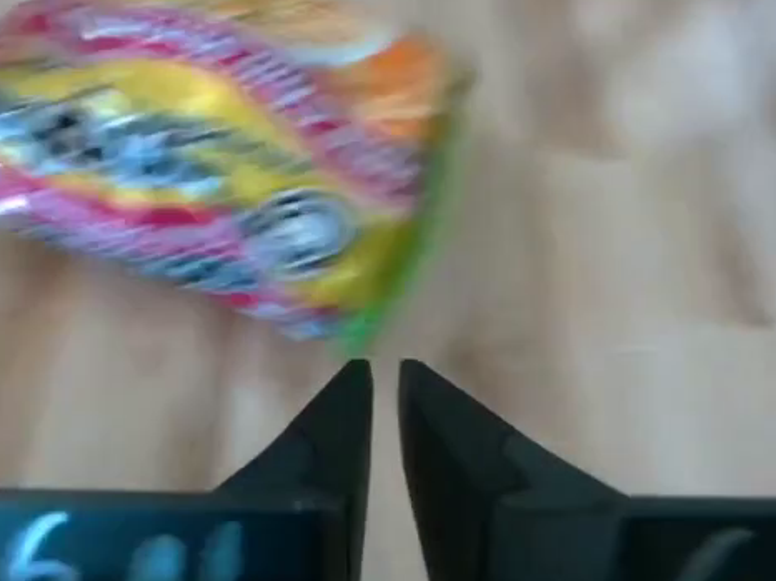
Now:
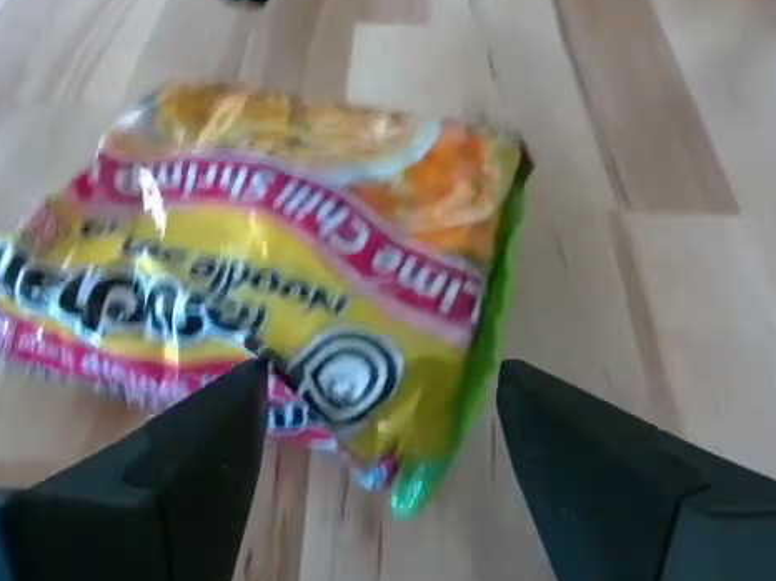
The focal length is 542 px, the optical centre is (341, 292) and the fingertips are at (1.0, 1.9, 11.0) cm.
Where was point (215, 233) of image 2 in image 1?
[174, 87]
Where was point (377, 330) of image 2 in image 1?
[332, 197]
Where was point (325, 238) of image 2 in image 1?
[285, 109]
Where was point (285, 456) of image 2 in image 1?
[214, 318]
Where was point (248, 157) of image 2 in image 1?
[208, 21]
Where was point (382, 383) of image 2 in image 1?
[333, 243]
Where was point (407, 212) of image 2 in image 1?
[360, 99]
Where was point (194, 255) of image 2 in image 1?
[151, 104]
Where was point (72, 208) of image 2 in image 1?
[15, 38]
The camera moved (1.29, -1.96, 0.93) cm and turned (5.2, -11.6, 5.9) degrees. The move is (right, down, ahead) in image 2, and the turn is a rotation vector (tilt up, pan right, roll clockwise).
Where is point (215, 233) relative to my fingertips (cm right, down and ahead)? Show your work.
Match in image 1: (174, 87)
Lens distortion: small
Without the rotation = (174, 87) rotated by (-5.2, 11.6, -5.9) degrees = (275, 160)
Shift in y = 160 - 233 = -73 px
Pixels from centre = 160 - 292 = -132 px
Depth = (focal length · move down - pixels from centre · move ahead) / shift = (542 · (-1.96) - (-132) · 0.93) / (-73) = (-1062.32 - (-122.76)) / (-73) = -939.56 / (-73) = 12.9 cm
Right of the camera = (x - centre x) · depth / focal length = (215 - 341) · 12.9 / 542 = -3.0 cm
Down from the camera = (y - centre y) · depth / focal length = (233 - 292) · 12.9 / 542 = -1.4 cm
Offset = (right, down, depth) - fingertips = (-3.0, -1.4, 12.9) - (1.0, 1.9, 11.0) = (-4.0, -3.3, 1.9) cm
Would closing now pinch that exact spot? no
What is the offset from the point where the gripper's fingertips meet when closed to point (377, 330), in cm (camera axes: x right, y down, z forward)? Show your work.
Match in image 1: (332, 197)
Lens distortion: small
Without the rotation = (332, 197) rotated by (-5.2, 11.6, -5.9) degrees = (435, 242)
Shift in y = 242 - 330 = -88 px
Pixels from centre = 242 - 292 = -50 px
Depth = (focal length · move down - pixels from centre · move ahead) / shift = (542 · (-1.96) - (-50) · 0.93) / (-88) = (-1062.32 - (-46.5)) / (-88) = -1015.82 / (-88) = 11.5 cm
Right of the camera = (x - centre x) · depth / focal length = (377 - 341) · 11.5 / 542 = 0.8 cm
Down from the camera = (y - centre y) · depth / focal length = (330 - 292) · 11.5 / 542 = 0.8 cm
Offset = (right, down, depth) - fingertips = (0.8, 0.8, 11.5) - (1.0, 1.9, 11.0) = (-0.2, -1.1, 0.5) cm
Would closing now pinch that exact spot? maybe
